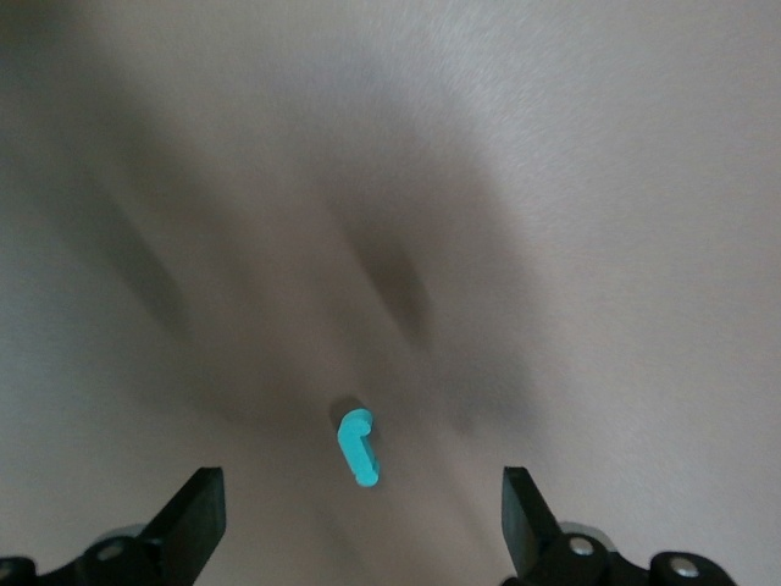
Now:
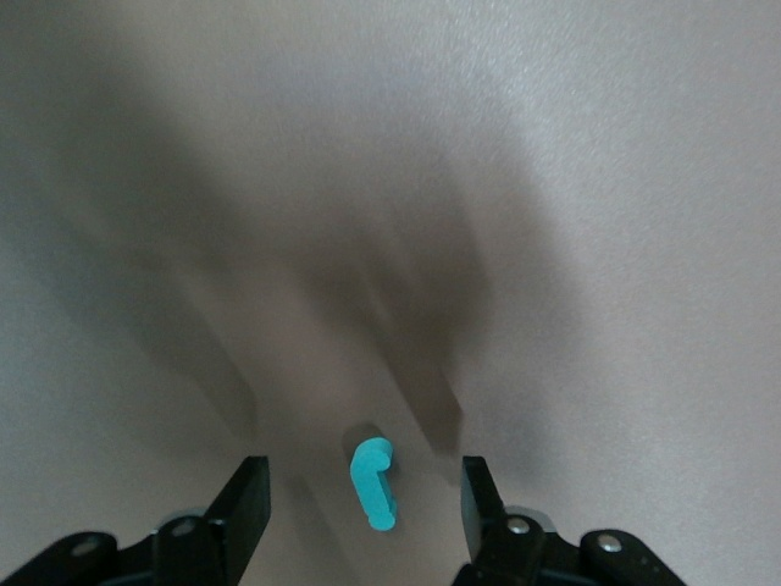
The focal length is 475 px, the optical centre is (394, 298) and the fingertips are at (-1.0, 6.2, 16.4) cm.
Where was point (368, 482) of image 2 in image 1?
[353, 445]
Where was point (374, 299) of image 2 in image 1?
[348, 290]
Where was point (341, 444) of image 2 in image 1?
[327, 414]
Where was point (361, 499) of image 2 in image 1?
[348, 460]
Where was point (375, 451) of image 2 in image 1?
[358, 420]
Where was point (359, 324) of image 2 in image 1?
[337, 312]
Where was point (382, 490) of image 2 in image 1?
[365, 452]
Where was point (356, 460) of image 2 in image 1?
[342, 428]
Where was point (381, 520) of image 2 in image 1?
[366, 478]
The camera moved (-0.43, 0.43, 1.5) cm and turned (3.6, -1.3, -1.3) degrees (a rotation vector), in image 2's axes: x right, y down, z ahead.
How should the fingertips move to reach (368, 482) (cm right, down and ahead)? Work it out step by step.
In image 1: (353, 445)
Lens distortion: small
With the camera's turn undone = (353, 445) rotated by (-3.6, 1.3, 1.3) degrees = (359, 477)
Shift in x = 359 − 368 = -9 px, too small to triangulate
Depth ≈ 16.0 cm
Right of the camera = (x − centre x) × depth / focal length = (368 − 394) × 16.0 / 475 = -0.9 cm
Down from the camera = (y − centre y) × depth / focal length = (482 − 298) × 16.0 / 475 = 6.2 cm
From the fingertips = (right, down, depth) − fingertips = (-0.9, 6.2, 16.0) − (-1.0, 6.2, 16.4) = (0.1, 0.0, -0.4) cm
Is that point where the fingertips would close? yes
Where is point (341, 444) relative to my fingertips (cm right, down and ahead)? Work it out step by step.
In image 1: (327, 414)
Lens distortion: small
With the camera's turn undone = (327, 414) rotated by (-3.6, 1.3, 1.3) degrees = (334, 444)
Shift in x = 334 − 341 = -7 px, too small to triangulate
Depth ≈ 16.6 cm
Right of the camera = (x − centre x) × depth / focal length = (341 − 394) × 16.6 / 475 = -1.9 cm
Down from the camera = (y − centre y) × depth / focal length = (444 − 298) × 16.6 / 475 = 5.1 cm
From the fingertips = (right, down, depth) − fingertips = (-1.9, 5.1, 16.6) − (-1.0, 6.2, 16.4) = (-0.9, -1.1, 0.2) cm
Is that point where the fingertips would close? maybe
